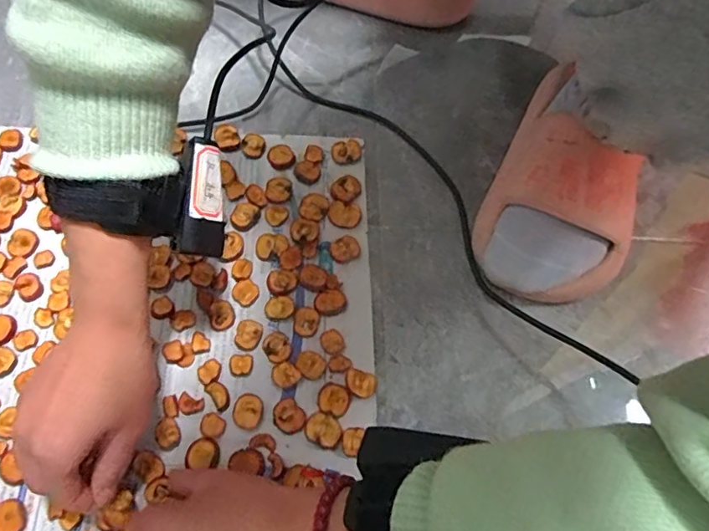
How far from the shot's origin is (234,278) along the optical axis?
41.3cm

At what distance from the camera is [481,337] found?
424 millimetres

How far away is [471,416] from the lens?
396 mm

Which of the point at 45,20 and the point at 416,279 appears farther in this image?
the point at 416,279

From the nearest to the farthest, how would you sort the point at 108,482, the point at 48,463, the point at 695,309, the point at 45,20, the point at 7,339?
the point at 45,20
the point at 48,463
the point at 108,482
the point at 7,339
the point at 695,309

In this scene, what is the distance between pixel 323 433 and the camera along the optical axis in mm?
369

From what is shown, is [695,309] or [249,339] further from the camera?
[695,309]

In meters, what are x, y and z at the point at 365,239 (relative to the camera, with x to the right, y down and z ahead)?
(0.007, -0.022, 0.445)

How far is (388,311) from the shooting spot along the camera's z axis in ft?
1.39

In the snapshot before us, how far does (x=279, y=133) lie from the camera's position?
0.49 m

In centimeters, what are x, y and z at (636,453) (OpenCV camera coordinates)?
(9.2, 6.2, 19.2)

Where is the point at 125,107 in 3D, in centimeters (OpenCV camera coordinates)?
(-10.8, -7.5, 24.1)

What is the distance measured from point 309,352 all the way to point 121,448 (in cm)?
14.4

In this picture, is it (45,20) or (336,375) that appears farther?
(336,375)

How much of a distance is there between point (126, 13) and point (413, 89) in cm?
35.6

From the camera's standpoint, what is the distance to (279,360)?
1.282ft

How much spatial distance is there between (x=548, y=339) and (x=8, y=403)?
39.4cm

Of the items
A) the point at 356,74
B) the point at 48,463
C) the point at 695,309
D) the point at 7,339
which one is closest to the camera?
the point at 48,463

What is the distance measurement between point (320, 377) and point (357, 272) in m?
0.09

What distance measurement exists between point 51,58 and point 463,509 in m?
0.25

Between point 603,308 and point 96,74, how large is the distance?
0.40 metres

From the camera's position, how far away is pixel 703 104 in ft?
0.65

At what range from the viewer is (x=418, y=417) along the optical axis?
39.0cm
